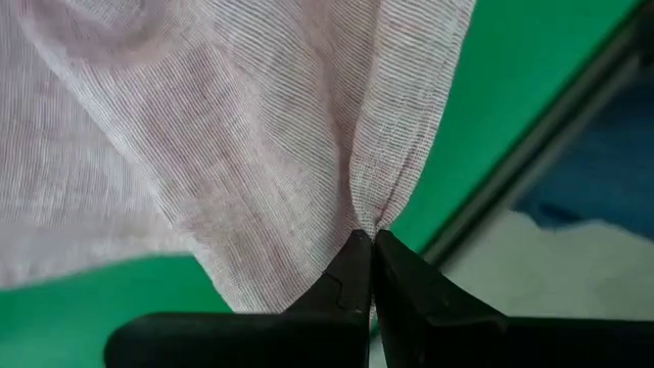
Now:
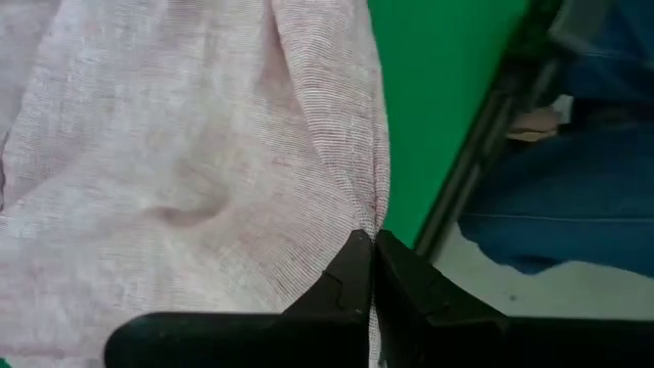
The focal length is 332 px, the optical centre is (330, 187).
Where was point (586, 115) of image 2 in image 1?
out of view
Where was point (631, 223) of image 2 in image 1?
out of view
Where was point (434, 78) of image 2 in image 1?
out of view
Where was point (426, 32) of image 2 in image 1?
out of view
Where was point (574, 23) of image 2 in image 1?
out of view
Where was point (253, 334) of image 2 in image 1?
on the gripper
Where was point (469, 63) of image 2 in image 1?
out of view
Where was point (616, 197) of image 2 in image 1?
out of view
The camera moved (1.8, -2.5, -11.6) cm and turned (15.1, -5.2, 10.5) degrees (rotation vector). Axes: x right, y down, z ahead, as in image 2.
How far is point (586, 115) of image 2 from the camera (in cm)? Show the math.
Match in image 1: out of view, so can't triangulate
Depth ≈ 42.8 cm
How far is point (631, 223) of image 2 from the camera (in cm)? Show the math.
Match in image 1: out of view, so can't triangulate
Depth ≈ 34.5 cm
